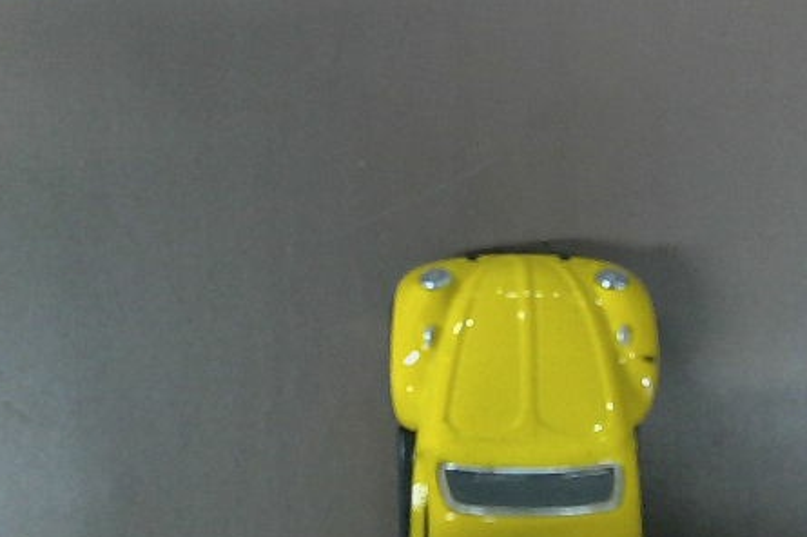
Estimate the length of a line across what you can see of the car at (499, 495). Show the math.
Physical span ≈ 3.7 cm
Opposite edges: (410, 495), (641, 495)
Span in pixels = 641 - 410 = 231 px
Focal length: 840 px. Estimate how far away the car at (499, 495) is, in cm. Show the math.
Depth = focal length * physical span / span in pixels = 840 * 3.7 / 231 = 13.5 cm
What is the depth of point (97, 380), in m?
0.17
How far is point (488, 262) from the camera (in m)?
0.15
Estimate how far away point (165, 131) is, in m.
0.17
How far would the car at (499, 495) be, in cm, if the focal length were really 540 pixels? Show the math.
Depth = focal length * physical span / span in pixels = 540 * 3.7 / 231 = 8.6 cm
